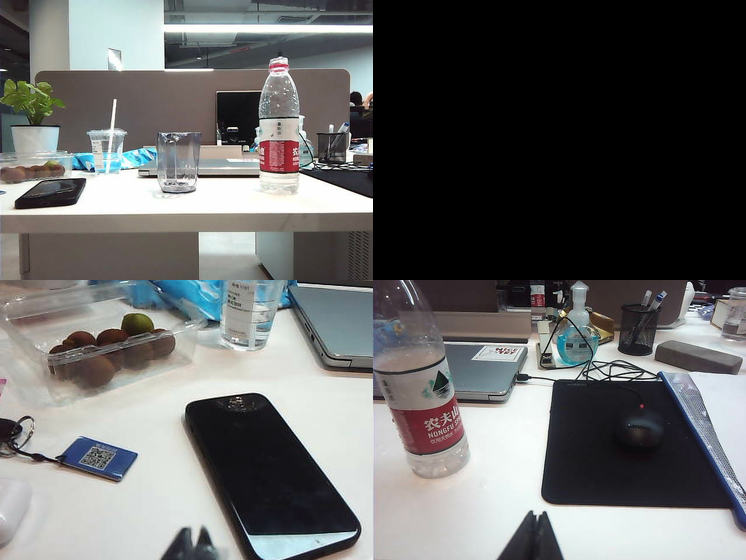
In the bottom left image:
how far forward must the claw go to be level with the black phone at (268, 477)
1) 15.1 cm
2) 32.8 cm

1

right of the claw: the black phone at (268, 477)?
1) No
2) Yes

2

